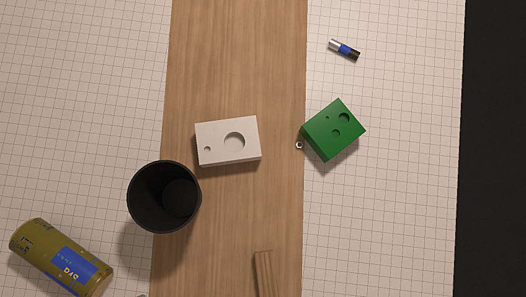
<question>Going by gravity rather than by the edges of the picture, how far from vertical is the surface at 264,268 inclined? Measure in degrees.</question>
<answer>Roughly 90 deg</answer>
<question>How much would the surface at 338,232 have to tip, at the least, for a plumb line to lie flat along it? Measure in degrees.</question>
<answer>Roughly 90 deg</answer>
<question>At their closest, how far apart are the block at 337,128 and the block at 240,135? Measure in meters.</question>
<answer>Roughly 0.06 m</answer>
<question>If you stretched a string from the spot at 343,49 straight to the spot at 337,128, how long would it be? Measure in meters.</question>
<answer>Roughly 0.13 m</answer>
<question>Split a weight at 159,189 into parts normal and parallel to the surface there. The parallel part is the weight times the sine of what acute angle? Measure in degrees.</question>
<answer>Roughly 83 deg</answer>
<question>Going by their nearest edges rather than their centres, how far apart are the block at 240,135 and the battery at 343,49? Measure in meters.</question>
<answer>Roughly 0.16 m</answer>
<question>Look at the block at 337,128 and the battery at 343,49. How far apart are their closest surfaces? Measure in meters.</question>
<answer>Roughly 0.08 m</answer>
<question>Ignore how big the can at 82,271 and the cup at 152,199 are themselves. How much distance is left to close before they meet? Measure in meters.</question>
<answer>Roughly 0.09 m</answer>
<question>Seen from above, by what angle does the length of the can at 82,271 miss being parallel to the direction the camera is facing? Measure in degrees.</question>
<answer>Roughly 62 deg</answer>
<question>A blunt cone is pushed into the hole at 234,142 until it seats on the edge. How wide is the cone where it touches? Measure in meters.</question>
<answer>Roughly 0.03 m</answer>
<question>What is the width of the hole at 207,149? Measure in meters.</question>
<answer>Roughly 0.01 m</answer>
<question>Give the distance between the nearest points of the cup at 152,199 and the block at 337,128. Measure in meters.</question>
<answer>Roughly 0.16 m</answer>
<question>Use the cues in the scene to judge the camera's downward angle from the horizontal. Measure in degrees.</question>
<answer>Roughly 81 deg</answer>
